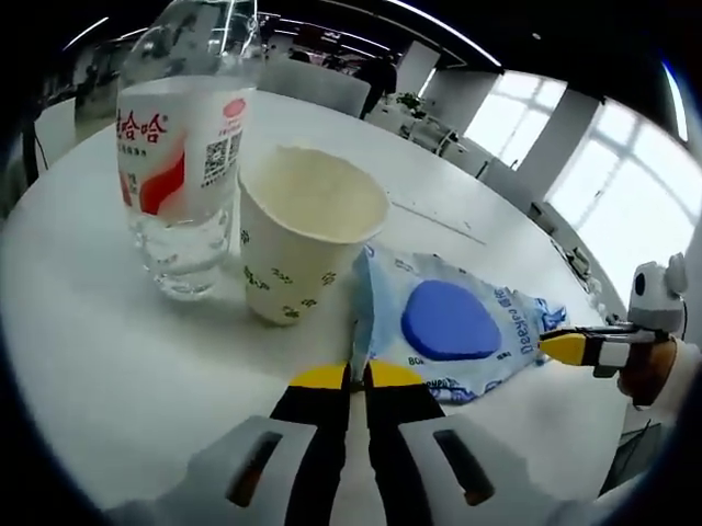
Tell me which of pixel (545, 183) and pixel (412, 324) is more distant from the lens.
Farther: pixel (545, 183)

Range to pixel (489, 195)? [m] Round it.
Approximately 0.75 m.

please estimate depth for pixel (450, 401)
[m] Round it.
0.13 m.

